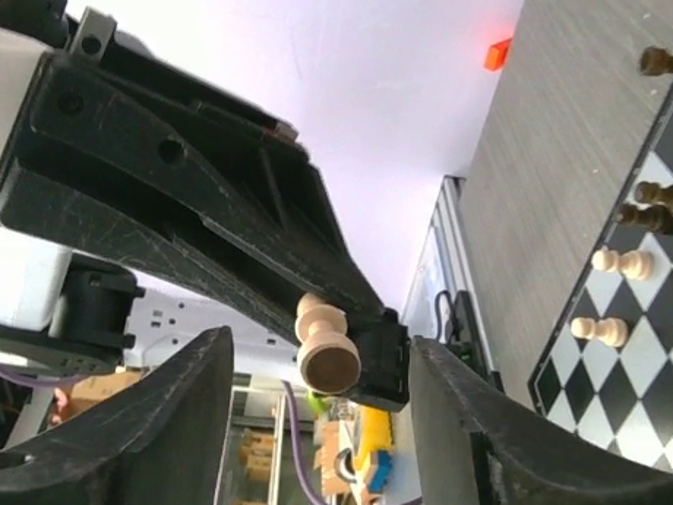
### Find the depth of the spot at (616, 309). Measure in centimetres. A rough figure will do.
The camera is 36 centimetres from the spot at (616, 309).

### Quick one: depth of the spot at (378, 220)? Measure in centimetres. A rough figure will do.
Roughly 91 centimetres.

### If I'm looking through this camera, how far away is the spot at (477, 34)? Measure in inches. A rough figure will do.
29 inches or so.

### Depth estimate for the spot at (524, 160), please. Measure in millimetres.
Close to 585 millimetres.

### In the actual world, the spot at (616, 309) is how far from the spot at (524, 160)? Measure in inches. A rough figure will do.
Straight line: 10 inches.

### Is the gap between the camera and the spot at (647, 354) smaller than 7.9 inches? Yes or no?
no

